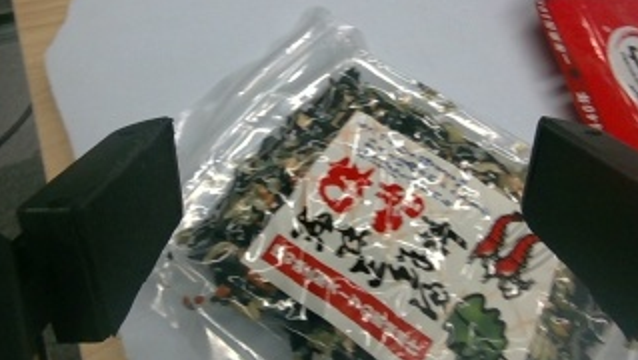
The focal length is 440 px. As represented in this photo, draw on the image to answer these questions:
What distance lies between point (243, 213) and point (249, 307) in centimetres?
4.2

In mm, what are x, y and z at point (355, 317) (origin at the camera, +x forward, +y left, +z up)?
(177, -15, -55)

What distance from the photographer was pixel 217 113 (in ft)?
0.75

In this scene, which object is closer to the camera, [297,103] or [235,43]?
[297,103]

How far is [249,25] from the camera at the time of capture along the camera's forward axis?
0.27 m

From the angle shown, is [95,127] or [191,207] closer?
[191,207]

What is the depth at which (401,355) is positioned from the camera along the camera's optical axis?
172 millimetres

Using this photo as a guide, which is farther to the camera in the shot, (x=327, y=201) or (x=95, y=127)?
(x=95, y=127)

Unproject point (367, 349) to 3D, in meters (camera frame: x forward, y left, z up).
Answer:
(0.172, -0.019, -0.066)

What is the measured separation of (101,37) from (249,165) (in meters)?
0.13

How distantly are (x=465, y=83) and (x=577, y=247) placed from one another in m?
0.19

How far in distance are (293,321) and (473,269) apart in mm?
82

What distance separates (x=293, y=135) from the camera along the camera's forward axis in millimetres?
218

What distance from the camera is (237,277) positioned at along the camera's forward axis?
0.18 meters

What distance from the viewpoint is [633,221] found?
2.86 inches

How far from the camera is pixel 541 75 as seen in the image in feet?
0.87

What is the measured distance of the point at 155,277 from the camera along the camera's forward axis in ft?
0.61

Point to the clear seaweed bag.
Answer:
(373, 251)
